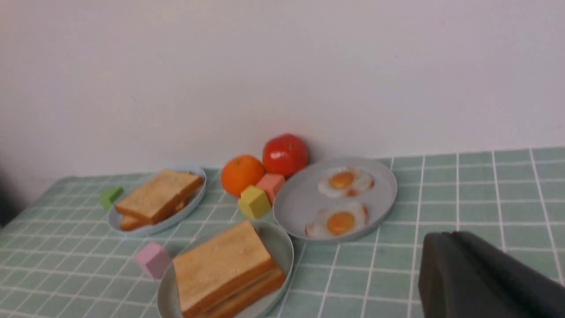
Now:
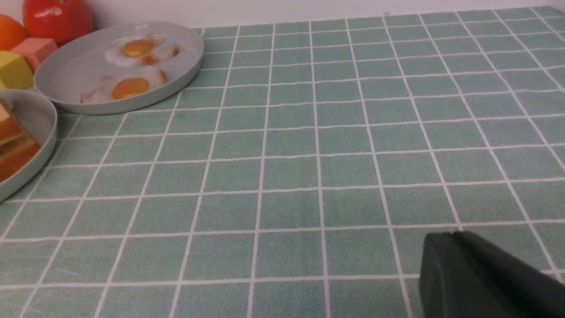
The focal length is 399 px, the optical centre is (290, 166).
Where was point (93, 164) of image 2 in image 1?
[319, 292]
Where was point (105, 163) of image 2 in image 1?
[328, 292]
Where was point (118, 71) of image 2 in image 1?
[330, 203]
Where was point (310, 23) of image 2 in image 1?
[493, 152]
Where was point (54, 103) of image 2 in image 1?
[290, 235]
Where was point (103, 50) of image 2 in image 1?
[316, 181]
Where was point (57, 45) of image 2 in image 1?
[285, 179]
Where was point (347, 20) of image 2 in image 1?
[531, 150]
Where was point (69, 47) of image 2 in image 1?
[292, 180]
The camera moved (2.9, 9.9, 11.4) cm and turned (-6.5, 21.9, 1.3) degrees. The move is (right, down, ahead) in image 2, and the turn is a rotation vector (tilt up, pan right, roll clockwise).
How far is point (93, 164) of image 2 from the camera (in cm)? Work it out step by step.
Same point in image 1: (319, 292)
Lens distortion: small
Corrected for the turn = (319, 292) rotated by (6.5, -21.9, -1.3) degrees = (166, 249)
Parallax in y = 249 - 164 = 85 px
Pixels from centre = 249 - 166 = 83 px
Depth = (focal length · move down - pixels from centre · move ahead) / parallax = (399 · 9.9 - 83 · 11.4) / 85 = (3950.1 - 946.2) / 85 = 3003.9 / 85 = 35.3 cm
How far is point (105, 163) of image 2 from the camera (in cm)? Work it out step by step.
Same point in image 1: (328, 292)
Lens distortion: small
Corrected for the turn = (328, 292) rotated by (6.5, -21.9, -1.3) degrees = (176, 248)
Parallax in y = 248 - 163 = 85 px
Pixels from centre = 248 - 166 = 82 px
Depth = (focal length · move down - pixels from centre · move ahead) / parallax = (399 · 9.9 - 82 · 11.4) / 85 = (3950.1 - 934.8) / 85 = 3015.3 / 85 = 35.5 cm
